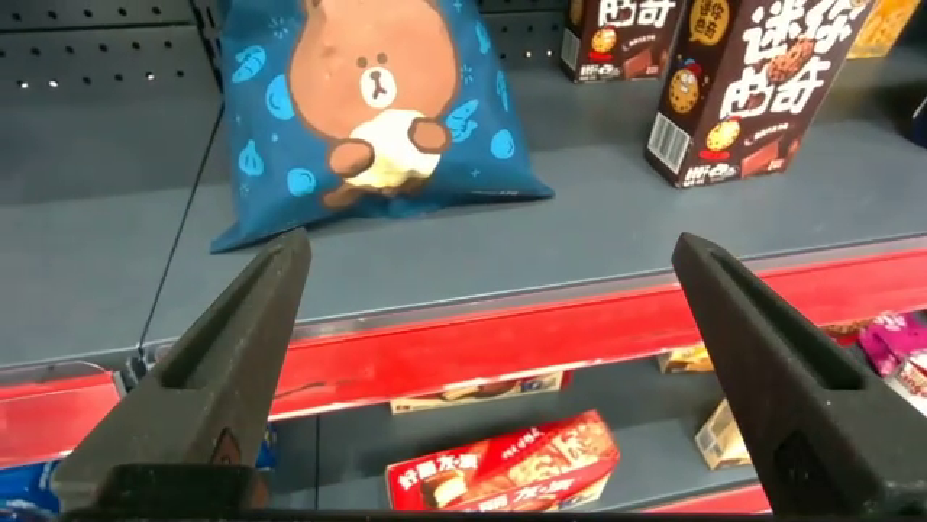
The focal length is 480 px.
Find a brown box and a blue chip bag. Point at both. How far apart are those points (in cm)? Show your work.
Brown box: at (761, 50), depth ≈ 26.0 cm
Blue chip bag: at (374, 128), depth ≈ 23.9 cm
Gap across the image ≈ 21.5 cm
Depth gap = 26.0 − 23.9 = 2.1 cm
Total distance = √(gap across the image² + depth gap²) = √(21.5² + 2.1²) = 21.6 cm
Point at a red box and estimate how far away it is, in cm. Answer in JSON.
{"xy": [539, 469], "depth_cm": 48.5}
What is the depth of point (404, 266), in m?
0.264
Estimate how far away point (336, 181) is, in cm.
24.7
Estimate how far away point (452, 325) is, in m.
0.243
